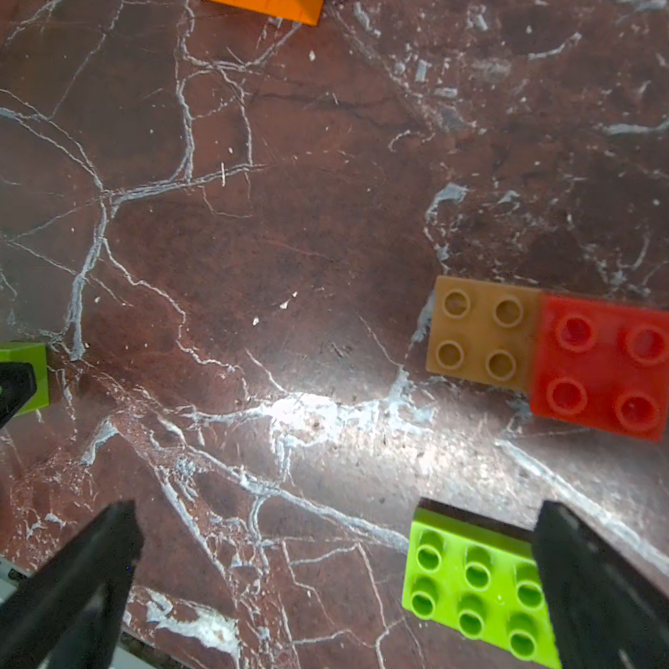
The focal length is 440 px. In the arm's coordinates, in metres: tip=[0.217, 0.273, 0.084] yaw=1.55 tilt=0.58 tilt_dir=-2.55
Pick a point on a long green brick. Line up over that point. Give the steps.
Long green brick: pixel (467, 579)
Where the gripper would land: (405, 420)
Gap right in the image ≈ 0.024 m
Gap up in the image ≈ -0.044 m
Image right, in the arm's axes = (cos(yaw), sin(yaw)) = (cos(1.55), sin(1.55)) = (0.021, 1.000)
Image up, in the arm's axes = (-sin(yaw), cos(yaw)) = (-1.000, 0.021)
Move = gap right · image right + gap up · image up = 0.024 · (0.021, 1.000) + (-0.044) · (-1.000, 0.021) = (0.045, 0.023) m
Target = tip + move = (0.217, 0.273) + (0.045, 0.023) = (0.262, 0.296) m
Length of the move = √(0.045² + 0.023²) = 0.051 m
Lined up before the move (within 0.02 m)? 0.051 ≥ 0.02, so no
